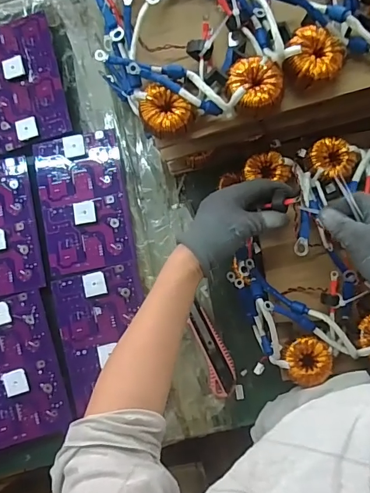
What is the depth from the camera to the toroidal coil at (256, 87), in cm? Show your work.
Opposite edges: (226, 84), (283, 84)
Real size parallel to the image plane ≈ 6.3 cm
Size in pixels = 283 − 226 = 57 px
Focal length ≈ 410 px
Distance = focal length × real size / size in pixels = 410 × 6.3 / 57 = 45.3 cm
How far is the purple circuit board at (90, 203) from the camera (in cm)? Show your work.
Opposite edges: (74, 134), (94, 270)
Real size parallel to the image plane ≈ 20.1 cm
Size in pixels = √((94 − 74)² + (270 − 134)²) = 137 px
Distance = focal length × real size / size in pixels = 410 × 20.1 / 137 = 60.2 cm
